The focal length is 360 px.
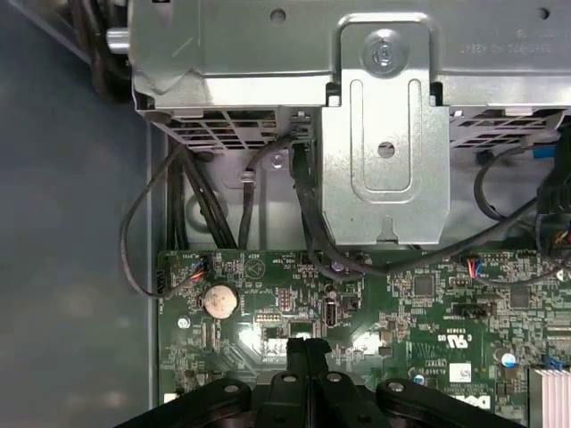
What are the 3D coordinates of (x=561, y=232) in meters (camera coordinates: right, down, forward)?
(0.168, 0.009, 0.211)

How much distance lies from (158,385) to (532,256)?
242mm

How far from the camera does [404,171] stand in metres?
0.133

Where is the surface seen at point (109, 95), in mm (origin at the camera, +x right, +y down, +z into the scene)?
(-76, -53, 153)

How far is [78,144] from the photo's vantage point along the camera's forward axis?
14.3cm

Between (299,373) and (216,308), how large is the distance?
4.08 inches

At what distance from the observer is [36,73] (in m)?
0.121

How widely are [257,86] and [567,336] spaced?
0.233 meters

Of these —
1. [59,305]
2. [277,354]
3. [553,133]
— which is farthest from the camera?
[277,354]

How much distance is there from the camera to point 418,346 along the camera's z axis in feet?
0.702

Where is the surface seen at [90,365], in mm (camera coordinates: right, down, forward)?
(-83, 63, 151)

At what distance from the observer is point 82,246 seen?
0.146 metres

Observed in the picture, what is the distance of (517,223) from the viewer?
0.692 ft

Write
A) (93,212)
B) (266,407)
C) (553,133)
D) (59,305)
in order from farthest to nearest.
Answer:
(553,133)
(93,212)
(59,305)
(266,407)

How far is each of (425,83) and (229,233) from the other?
0.470 ft

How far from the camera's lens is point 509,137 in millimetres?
190

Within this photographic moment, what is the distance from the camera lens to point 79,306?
0.472 ft

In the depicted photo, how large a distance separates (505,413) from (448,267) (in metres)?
0.095

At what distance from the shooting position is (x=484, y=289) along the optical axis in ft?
0.700

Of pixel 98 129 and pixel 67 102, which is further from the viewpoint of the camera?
pixel 98 129

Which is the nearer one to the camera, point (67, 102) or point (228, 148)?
point (67, 102)

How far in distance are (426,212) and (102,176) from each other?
14.0 cm

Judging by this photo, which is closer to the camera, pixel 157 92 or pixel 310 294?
pixel 157 92
